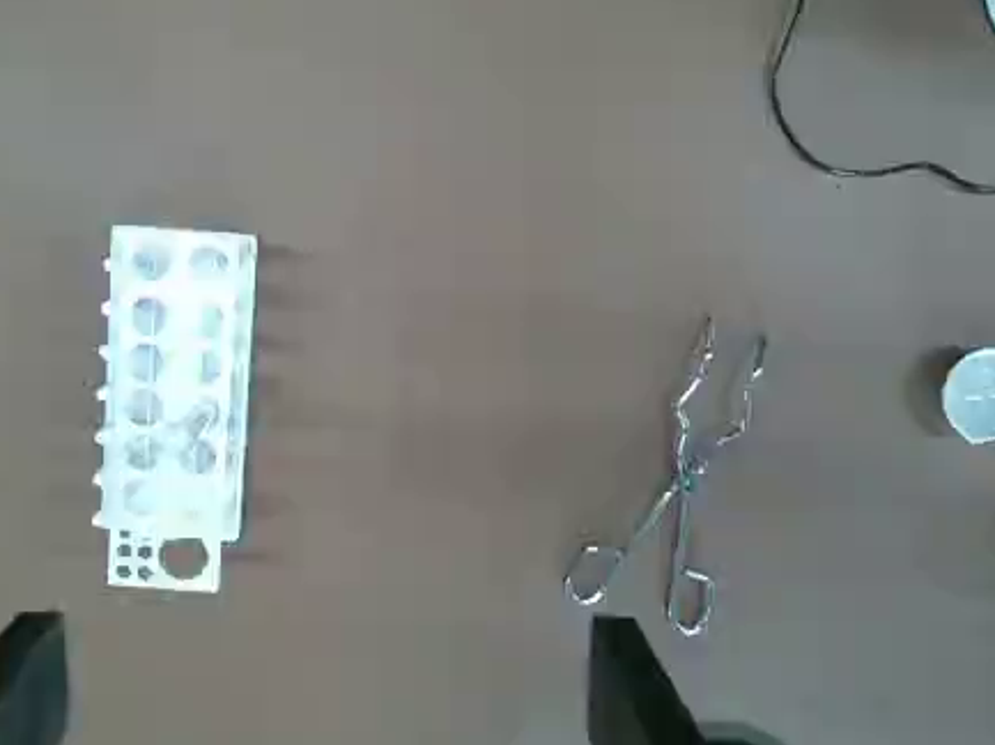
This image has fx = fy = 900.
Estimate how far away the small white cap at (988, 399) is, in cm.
65.1
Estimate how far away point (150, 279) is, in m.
0.53
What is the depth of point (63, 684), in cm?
14.2
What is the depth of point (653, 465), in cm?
65.1
